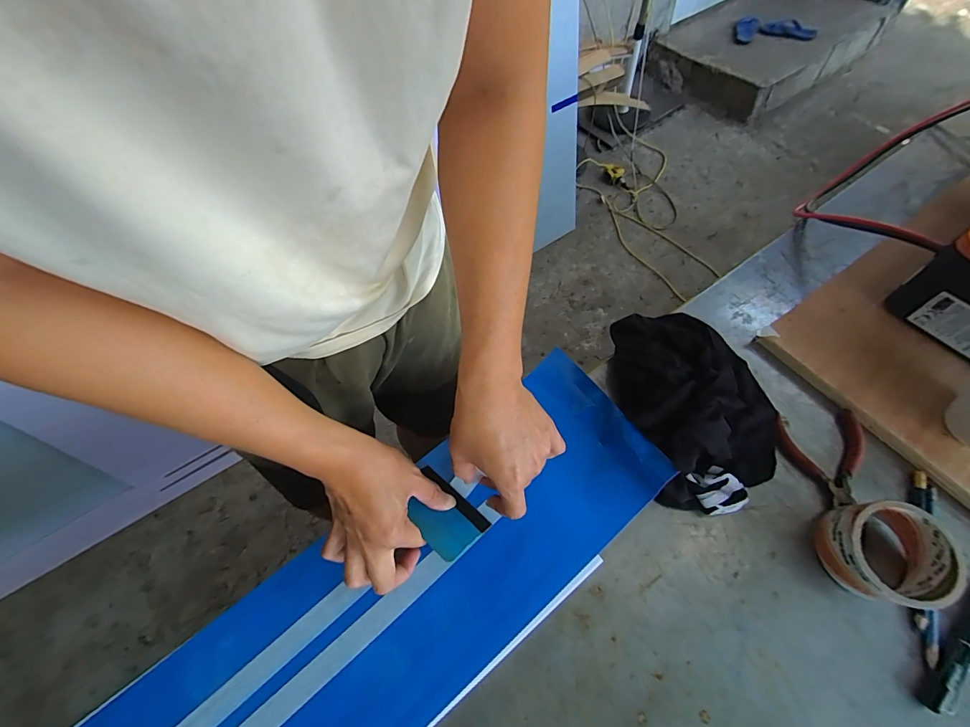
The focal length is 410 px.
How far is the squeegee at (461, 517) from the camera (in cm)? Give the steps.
Edge pixels: (420, 468), (484, 532)
True size ≈ 9.3 cm
Size in the image = √((484 − 420)² + (532 − 468)²) = 91 px
Depth = focal length × true size ÷ size in the image = 410 × 9.3 ÷ 91 = 41.9 cm
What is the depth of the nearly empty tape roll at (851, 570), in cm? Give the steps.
Edge pixels: (813, 533), (967, 569)
True size ≈ 14.6 cm
Size in the image = √((967 − 813)² + (569 − 533)²) = 158 px
Depth = focal length × true size ÷ size in the image = 410 × 14.6 ÷ 158 = 37.9 cm
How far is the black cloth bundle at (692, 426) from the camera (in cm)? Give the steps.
Edge pixels: (640, 314), (728, 513)
True size ≈ 24.3 cm
Size in the image = √((728 − 640)² + (513 − 314)²) = 218 px
Depth = focal length × true size ÷ size in the image = 410 × 24.3 ÷ 218 = 45.7 cm
